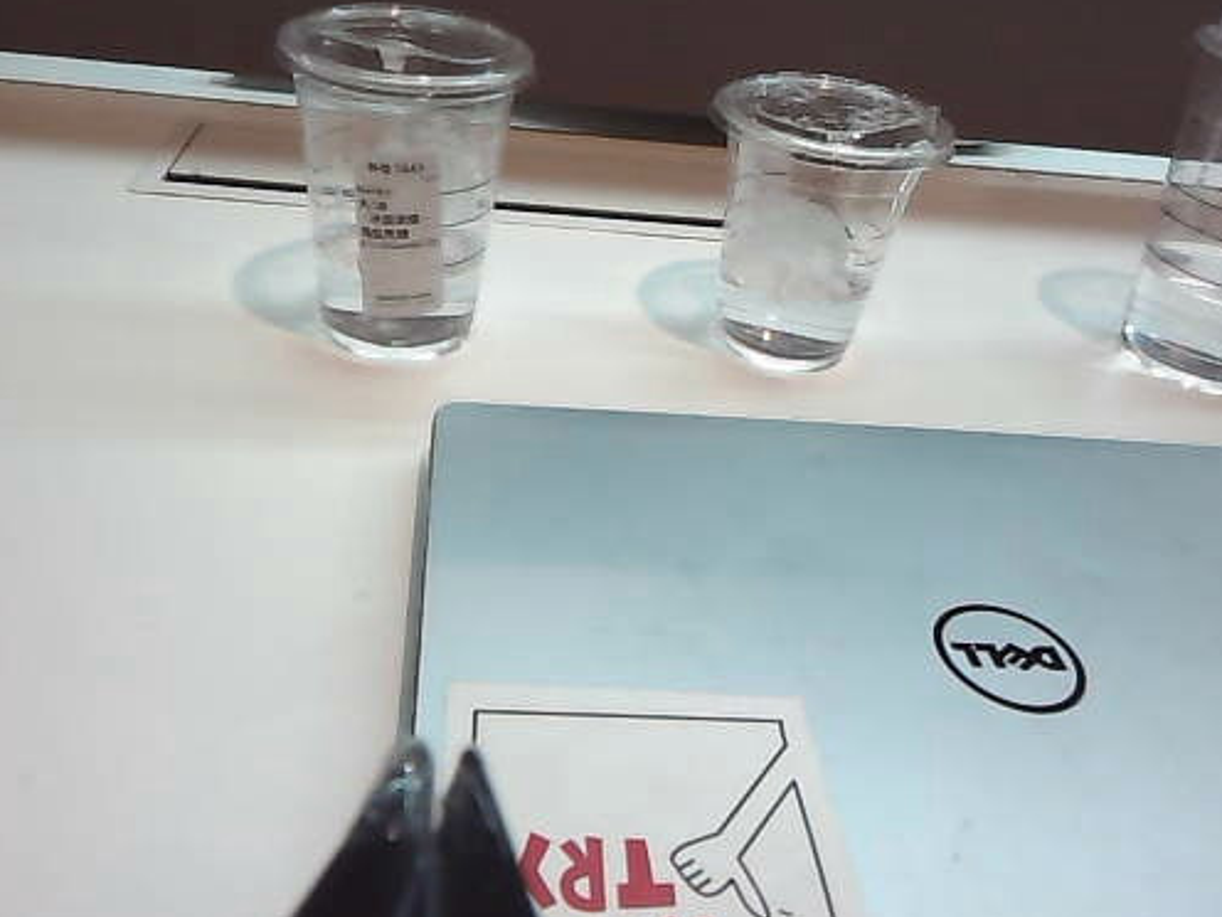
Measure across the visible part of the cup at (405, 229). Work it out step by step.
Real span ≈ 14.1 cm
Edge pixels: (405, 6), (405, 358)
Span in the image = 358 - 6 = 352 px
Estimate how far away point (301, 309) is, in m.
0.486
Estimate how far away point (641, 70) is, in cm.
69.8
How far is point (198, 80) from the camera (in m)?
0.710
